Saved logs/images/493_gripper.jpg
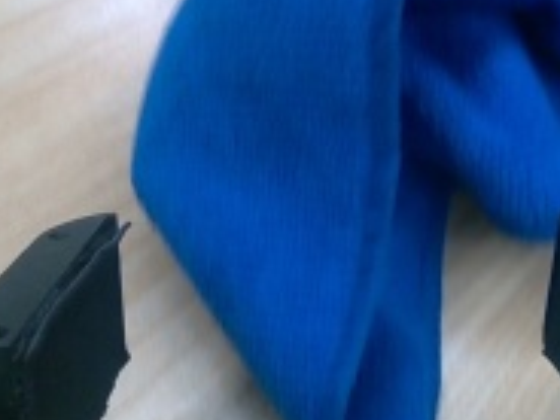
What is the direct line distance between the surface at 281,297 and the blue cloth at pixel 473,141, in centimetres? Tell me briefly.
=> Best guess: 6.4 centimetres.
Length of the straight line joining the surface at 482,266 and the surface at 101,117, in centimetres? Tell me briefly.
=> Estimated: 10.8 centimetres.
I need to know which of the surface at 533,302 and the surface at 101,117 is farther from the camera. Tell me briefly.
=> The more distant is the surface at 101,117.
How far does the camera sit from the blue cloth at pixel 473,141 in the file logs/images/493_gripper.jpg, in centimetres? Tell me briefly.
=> I'd estimate 15.3 centimetres.
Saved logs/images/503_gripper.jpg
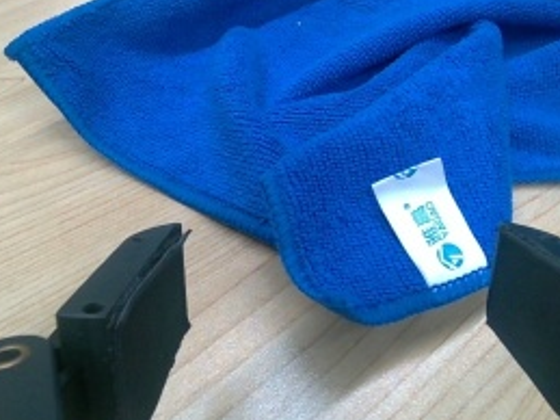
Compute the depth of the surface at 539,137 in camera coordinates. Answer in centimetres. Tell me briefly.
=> Roughly 18.2 centimetres.
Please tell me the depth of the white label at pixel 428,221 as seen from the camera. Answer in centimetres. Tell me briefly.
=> The white label at pixel 428,221 sits about 14.9 centimetres away.
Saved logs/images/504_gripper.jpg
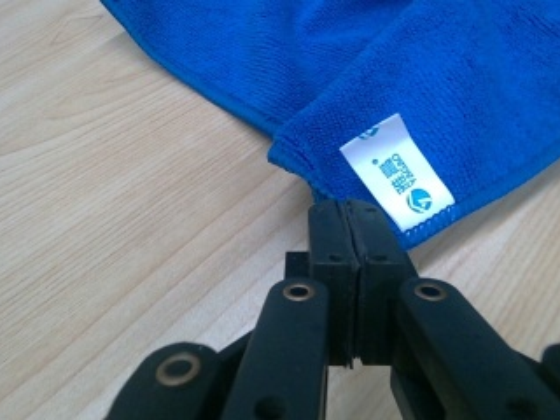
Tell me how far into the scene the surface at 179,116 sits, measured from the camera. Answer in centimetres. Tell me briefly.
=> Roughly 17.7 centimetres.
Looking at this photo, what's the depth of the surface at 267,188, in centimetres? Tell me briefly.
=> Close to 15.3 centimetres.
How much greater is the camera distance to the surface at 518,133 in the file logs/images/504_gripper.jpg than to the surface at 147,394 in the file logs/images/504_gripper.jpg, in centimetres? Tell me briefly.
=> By about 7.4 centimetres.
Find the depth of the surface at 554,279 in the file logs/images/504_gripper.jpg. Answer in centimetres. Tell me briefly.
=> About 12.1 centimetres.
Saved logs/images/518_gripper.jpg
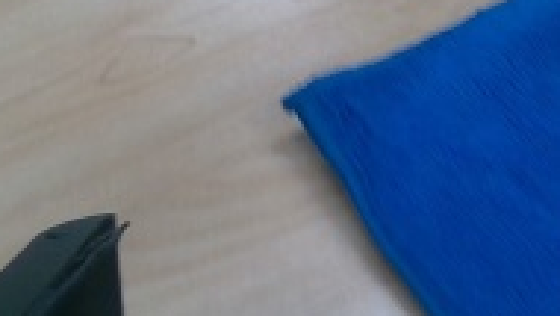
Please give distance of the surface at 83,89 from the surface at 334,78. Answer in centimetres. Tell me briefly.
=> Just about 7.4 centimetres.
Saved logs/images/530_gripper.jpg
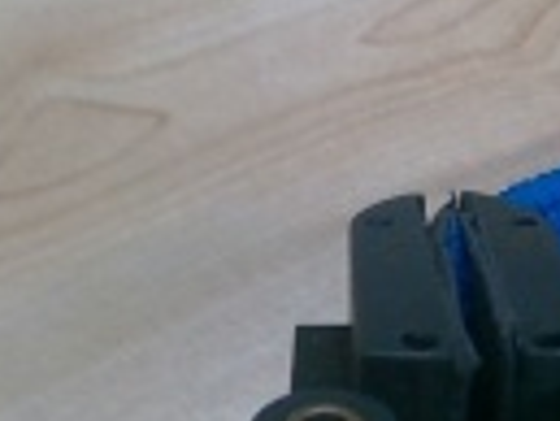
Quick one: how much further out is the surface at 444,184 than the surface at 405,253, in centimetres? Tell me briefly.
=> by 5.5 centimetres
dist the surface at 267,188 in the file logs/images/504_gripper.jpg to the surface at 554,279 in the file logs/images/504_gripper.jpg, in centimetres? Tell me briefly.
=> I get 10.7 centimetres.
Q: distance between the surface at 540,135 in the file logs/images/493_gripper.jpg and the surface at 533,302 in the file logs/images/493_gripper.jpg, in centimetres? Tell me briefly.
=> Around 3.9 centimetres.
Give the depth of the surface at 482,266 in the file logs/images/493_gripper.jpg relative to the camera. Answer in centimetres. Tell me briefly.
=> Depth: 15.5 centimetres.
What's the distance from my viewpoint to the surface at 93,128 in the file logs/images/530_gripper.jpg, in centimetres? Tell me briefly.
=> Estimated at 15.2 centimetres.
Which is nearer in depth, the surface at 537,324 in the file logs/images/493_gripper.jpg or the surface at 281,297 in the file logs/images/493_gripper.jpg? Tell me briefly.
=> Going with the surface at 281,297 in the file logs/images/493_gripper.jpg.
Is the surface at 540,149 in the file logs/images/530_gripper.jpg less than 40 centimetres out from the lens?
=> Yes
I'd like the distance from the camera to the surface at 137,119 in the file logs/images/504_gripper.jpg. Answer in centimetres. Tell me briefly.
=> Somewhere near 18.0 centimetres.
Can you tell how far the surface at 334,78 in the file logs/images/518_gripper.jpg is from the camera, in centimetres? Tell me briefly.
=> Looks like 19.2 centimetres.
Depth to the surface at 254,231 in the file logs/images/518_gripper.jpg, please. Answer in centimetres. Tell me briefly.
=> Approximately 16.5 centimetres.
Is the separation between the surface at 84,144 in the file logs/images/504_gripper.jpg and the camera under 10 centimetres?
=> No
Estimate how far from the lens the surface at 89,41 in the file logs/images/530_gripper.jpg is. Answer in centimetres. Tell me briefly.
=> 16.1 centimetres from the camera.
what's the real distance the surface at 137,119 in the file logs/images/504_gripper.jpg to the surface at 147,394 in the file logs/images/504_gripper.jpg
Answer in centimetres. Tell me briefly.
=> Close to 15.0 centimetres.
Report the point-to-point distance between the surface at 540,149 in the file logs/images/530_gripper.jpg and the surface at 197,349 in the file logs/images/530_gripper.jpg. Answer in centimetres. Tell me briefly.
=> 6.7 centimetres or so.
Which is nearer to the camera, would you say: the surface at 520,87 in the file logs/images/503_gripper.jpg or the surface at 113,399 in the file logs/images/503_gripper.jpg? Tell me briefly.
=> Looks like the surface at 113,399 in the file logs/images/503_gripper.jpg.
